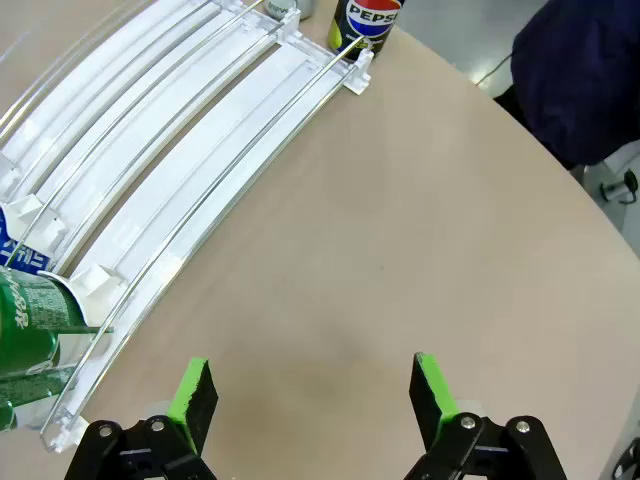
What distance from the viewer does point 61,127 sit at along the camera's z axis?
240mm

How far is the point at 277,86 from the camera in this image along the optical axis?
0.276m

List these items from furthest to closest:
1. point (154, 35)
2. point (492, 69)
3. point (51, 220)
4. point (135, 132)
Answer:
point (492, 69), point (154, 35), point (135, 132), point (51, 220)

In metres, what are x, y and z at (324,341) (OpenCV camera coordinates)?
(0.002, 0.063, 0.249)

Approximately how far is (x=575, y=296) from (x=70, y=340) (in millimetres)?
407

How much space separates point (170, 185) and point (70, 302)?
0.115m

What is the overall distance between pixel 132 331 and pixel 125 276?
38 mm

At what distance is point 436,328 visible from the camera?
0.265 metres

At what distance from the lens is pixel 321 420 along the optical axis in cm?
23.7

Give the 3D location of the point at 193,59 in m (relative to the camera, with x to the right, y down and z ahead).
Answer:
(-0.110, -0.165, 0.270)

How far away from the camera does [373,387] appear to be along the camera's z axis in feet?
0.814

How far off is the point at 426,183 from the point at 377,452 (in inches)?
8.44

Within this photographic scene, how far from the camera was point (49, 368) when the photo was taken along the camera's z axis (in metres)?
0.140

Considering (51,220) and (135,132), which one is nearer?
(51,220)

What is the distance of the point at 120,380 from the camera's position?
0.717 ft

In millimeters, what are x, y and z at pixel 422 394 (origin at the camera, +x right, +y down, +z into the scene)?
(36, 51, 119)

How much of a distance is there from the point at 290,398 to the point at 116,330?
130 millimetres

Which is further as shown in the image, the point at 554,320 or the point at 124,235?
the point at 554,320

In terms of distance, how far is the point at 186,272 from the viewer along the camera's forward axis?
0.242 m

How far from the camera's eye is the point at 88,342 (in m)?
0.181

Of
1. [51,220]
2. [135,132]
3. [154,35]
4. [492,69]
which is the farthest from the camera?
[492,69]

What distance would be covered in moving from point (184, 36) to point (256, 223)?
0.192 meters

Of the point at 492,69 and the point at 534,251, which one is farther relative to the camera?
the point at 492,69
